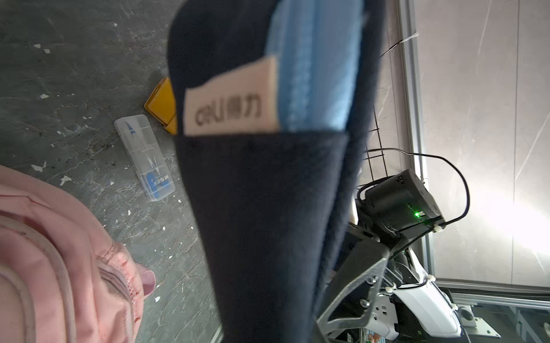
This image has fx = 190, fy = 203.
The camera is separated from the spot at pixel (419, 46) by 49.9 cm.
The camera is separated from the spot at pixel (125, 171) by 28.1 cm.
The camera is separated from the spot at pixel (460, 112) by 51.2 cm.
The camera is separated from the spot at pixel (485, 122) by 50.1 cm.
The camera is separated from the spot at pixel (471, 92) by 49.3 cm.
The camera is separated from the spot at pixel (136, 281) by 21.7 cm.
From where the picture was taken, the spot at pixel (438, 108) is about 52.5 cm away.
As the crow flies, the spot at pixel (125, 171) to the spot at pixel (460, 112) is 76.4 cm.
